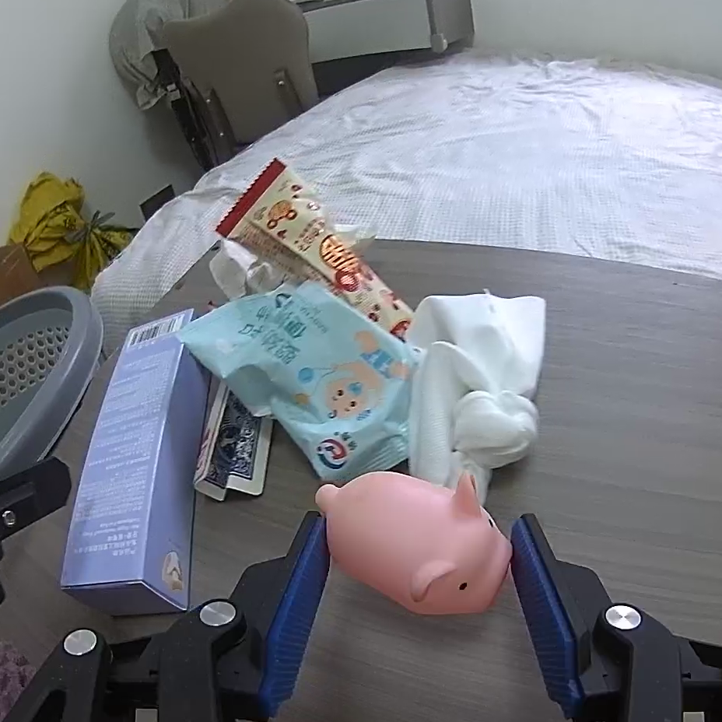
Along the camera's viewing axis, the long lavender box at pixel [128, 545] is 138 mm out.
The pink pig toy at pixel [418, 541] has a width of 44 mm.
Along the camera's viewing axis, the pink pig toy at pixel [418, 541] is 105 mm out.
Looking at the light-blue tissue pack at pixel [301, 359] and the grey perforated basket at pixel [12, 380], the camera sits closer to the light-blue tissue pack.
